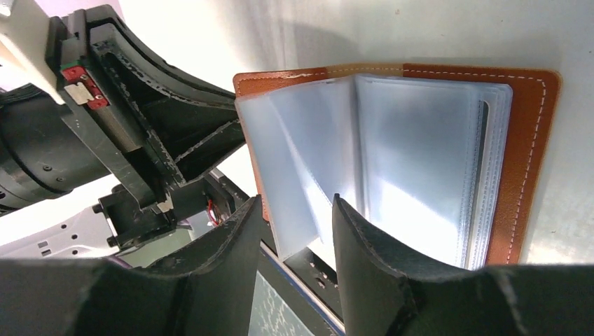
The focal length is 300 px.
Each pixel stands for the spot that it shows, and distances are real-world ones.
A straight line from point x=214, y=172 to point x=24, y=137 would be 303 mm long.
A straight line from point x=520, y=141 to point x=25, y=60 would be 185 mm long.
A straight line from point x=256, y=126 to point x=547, y=82 would be 112 mm long.
Point x=25, y=60 sits 111 mm from the camera.
The z-distance from the camera to point x=547, y=82 is 96 mm.
The camera sees point x=256, y=126 at a depth of 144 mm.
